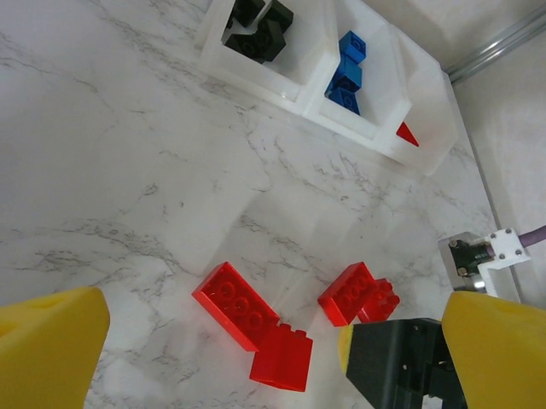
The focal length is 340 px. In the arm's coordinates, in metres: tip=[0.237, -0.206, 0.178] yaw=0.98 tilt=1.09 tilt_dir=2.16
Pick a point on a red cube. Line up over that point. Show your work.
Red cube: pixel (281, 358)
Where the gripper would land: (125, 335)
Gap right in the picture ≈ 0.104 m
Gap up in the picture ≈ -0.012 m
Picture right, in the arm's axes = (cos(yaw), sin(yaw)) = (cos(0.98), sin(0.98)) = (0.557, 0.830)
Picture up, in the arm's axes = (-sin(yaw), cos(yaw)) = (-0.830, 0.557)
Move = gap right × picture right + gap up × picture up = 0.104 × (0.557, 0.830) + (-0.012) × (-0.830, 0.557) = (0.068, 0.080) m
New position = tip + move = (0.237, -0.206) + (0.068, 0.080) = (0.305, -0.126) m
Length of the move = √(0.068² + 0.080²) = 0.105 m
Lined up before moving (within 0.02 m)? 0.105 ≥ 0.02, so no
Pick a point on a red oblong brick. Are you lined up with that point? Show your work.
Red oblong brick: pixel (235, 305)
Where the gripper would land: (125, 335)
Gap right in the picture ≈ 0.070 m
Gap up in the picture ≈ 0.024 m
Picture right, in the arm's axes = (cos(yaw), sin(yaw)) = (cos(0.98), sin(0.98)) = (0.557, 0.830)
Picture up, in the arm's axes = (-sin(yaw), cos(yaw)) = (-0.830, 0.557)
Move = gap right × picture right + gap up × picture up = 0.070 × (0.557, 0.830) + 0.024 × (-0.830, 0.557) = (0.019, 0.071) m
New position = tip + move = (0.237, -0.206) + (0.019, 0.071) = (0.256, -0.135) m
Length of the move = √(0.019² + 0.071²) = 0.073 m
Lined up (within 0.02 m)? 0.073 ≥ 0.02, so no
